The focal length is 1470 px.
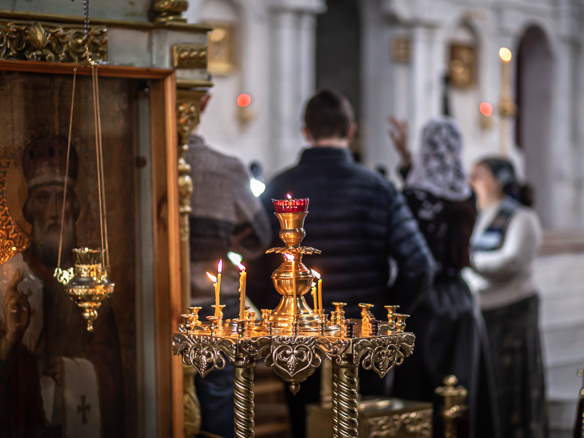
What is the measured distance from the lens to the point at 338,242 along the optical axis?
5.89 m

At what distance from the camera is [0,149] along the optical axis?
440cm

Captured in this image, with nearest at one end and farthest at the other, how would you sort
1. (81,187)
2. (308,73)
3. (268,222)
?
1. (81,187)
2. (268,222)
3. (308,73)

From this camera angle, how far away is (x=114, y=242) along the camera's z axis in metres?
4.74

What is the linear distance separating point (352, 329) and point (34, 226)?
137 centimetres

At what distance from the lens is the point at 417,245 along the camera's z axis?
6.00 meters

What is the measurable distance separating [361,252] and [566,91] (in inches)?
595

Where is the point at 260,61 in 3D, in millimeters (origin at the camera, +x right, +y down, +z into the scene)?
(-308, -1546, 14380)

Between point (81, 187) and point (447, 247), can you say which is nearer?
point (81, 187)

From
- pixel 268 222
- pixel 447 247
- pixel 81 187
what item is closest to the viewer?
pixel 81 187

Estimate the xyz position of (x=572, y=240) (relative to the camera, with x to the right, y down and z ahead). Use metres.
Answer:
(3.10, 0.23, 16.17)

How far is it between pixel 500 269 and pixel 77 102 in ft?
12.6

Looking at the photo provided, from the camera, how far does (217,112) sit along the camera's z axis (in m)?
14.0

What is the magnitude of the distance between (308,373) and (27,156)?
143 cm

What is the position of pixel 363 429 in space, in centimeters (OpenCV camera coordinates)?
(25, 74, 515)

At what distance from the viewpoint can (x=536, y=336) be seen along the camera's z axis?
8.06 m

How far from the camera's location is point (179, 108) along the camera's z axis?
4.97 meters

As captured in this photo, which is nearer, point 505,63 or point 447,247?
point 447,247

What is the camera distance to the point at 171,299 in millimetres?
4862

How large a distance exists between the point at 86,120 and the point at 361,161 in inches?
493

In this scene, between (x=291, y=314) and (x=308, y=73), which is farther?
(x=308, y=73)

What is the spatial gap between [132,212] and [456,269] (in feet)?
8.80

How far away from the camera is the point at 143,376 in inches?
191
